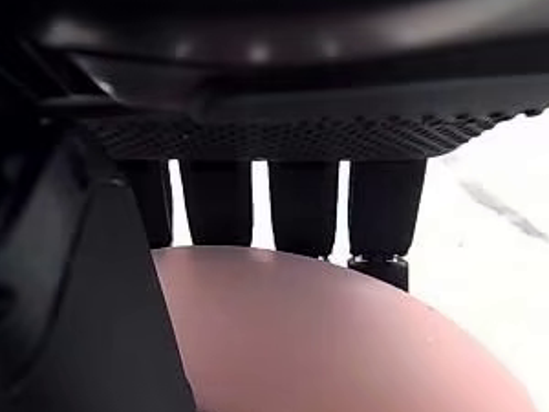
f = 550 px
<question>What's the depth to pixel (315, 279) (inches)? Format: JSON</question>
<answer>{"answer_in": 3.8}</answer>
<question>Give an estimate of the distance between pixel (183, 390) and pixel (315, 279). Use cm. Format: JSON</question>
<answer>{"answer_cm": 3.3}</answer>
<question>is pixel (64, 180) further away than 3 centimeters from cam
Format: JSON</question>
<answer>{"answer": true}</answer>
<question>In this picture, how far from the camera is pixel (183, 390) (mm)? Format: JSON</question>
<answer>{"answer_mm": 74}</answer>
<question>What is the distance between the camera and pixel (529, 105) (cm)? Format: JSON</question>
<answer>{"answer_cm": 6.8}</answer>
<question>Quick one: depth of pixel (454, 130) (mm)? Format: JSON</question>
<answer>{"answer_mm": 77}</answer>
